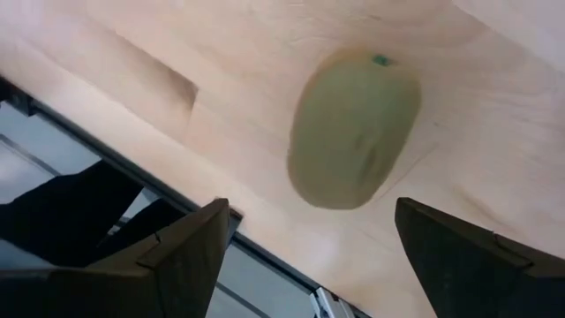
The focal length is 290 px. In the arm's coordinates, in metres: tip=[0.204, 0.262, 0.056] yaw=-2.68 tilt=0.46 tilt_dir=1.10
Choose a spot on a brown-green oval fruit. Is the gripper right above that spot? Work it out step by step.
Brown-green oval fruit: pixel (359, 101)
Spot straight below the gripper: (342, 138)
Offset right in the image: about 0.005 m
Offset up in the image: about 0.022 m
Image right, in the arm's axes = (cos(yaw), sin(yaw)) = (cos(-2.68), sin(-2.68)) = (-0.895, -0.445)
Image up, in the arm's axes = (-sin(yaw), cos(yaw)) = (0.445, -0.895)
Move = offset right * image right + offset up * image up = 0.005 * (-0.895, -0.445) + 0.022 * (0.445, -0.895) = (0.005, -0.022) m
New position = tip + move = (0.204, 0.262) + (0.005, -0.022) = (0.209, 0.240) m
Distance to move = sqrt(0.005^2 + (-0.022)^2) = 0.023 m
Lined up (within 0.02 m)? 0.023 >= 0.02, so no
